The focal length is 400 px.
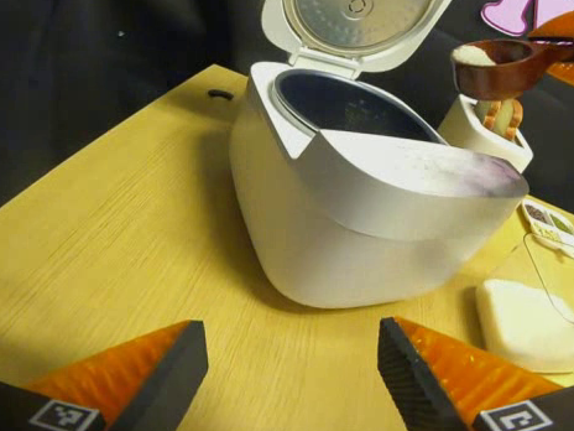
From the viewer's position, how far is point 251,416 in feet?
0.879

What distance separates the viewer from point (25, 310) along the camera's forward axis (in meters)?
0.259

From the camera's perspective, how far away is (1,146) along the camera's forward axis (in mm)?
693

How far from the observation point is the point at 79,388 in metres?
0.098

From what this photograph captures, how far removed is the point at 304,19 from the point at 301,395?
17.54 inches

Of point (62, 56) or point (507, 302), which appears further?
point (62, 56)

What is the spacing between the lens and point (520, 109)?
1.701ft

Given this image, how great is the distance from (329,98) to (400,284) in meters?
0.256

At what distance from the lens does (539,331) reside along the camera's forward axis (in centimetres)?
39.2

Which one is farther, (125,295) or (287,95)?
(287,95)

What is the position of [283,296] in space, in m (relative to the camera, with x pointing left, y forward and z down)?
(0.003, 0.379, 0.090)

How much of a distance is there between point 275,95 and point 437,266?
0.792ft

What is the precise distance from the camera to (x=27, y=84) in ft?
2.203

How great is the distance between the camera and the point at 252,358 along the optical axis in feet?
1.022

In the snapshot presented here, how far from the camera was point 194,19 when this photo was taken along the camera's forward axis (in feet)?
2.258

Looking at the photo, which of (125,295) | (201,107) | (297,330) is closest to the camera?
(125,295)

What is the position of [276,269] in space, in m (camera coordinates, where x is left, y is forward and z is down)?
(0.009, 0.336, 0.053)

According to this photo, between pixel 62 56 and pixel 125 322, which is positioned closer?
pixel 125 322

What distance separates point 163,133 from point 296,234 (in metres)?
0.312

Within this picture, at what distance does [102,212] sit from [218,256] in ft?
0.421

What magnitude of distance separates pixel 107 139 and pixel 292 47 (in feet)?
0.882

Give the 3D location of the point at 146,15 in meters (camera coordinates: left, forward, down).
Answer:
(0.293, 0.674, -0.451)

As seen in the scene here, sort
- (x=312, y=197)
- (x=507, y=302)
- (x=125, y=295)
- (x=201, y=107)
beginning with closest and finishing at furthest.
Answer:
(x=312, y=197) < (x=125, y=295) < (x=507, y=302) < (x=201, y=107)
